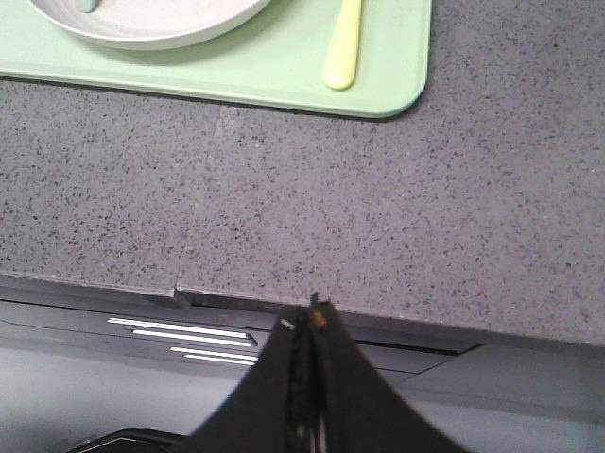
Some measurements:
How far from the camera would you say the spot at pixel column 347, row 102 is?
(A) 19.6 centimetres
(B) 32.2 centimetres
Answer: B
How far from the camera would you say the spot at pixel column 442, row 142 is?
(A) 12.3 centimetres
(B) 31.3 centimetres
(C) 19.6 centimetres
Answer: B
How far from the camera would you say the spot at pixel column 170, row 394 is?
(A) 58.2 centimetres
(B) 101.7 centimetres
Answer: B
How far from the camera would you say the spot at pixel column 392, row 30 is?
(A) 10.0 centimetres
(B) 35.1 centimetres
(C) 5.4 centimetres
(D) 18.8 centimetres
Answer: B
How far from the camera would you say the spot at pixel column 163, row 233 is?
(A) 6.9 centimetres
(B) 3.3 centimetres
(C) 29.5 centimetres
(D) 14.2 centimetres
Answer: C
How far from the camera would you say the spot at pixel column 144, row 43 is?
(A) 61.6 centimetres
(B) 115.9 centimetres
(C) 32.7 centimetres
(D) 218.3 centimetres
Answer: C
